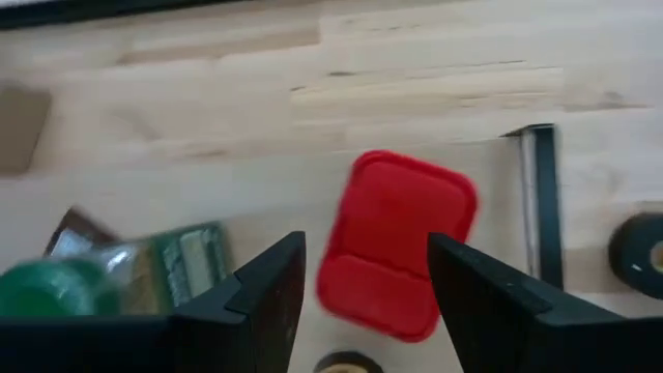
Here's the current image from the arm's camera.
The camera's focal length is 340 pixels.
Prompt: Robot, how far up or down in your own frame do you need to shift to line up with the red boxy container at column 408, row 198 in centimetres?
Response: up 1.0cm

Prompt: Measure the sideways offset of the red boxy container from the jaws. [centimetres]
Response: right 1.5cm

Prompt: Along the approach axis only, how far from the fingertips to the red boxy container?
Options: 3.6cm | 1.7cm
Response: 1.7cm

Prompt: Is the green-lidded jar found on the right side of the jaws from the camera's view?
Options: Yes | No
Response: No

